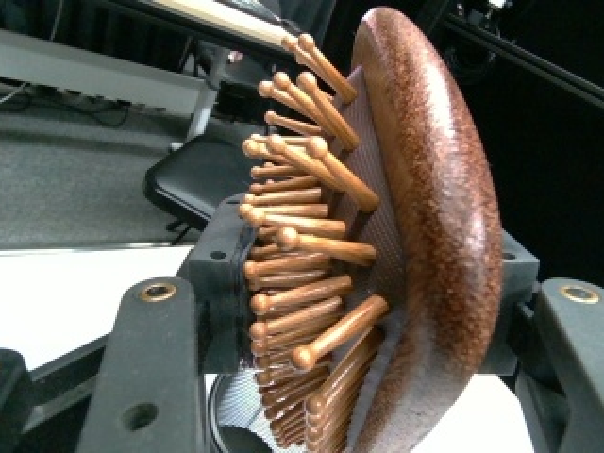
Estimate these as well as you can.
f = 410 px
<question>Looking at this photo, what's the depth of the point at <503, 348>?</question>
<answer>Roughly 8.3cm from the viewpoint.</answer>
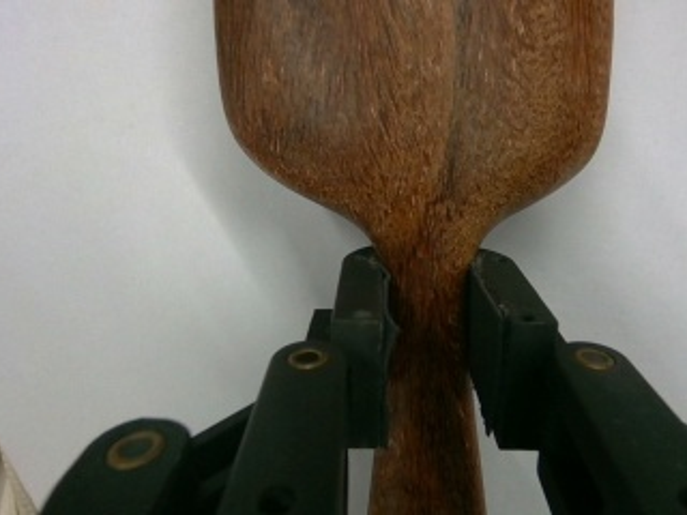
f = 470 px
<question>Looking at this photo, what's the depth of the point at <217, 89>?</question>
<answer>Roughly 12.8cm from the viewpoint.</answer>
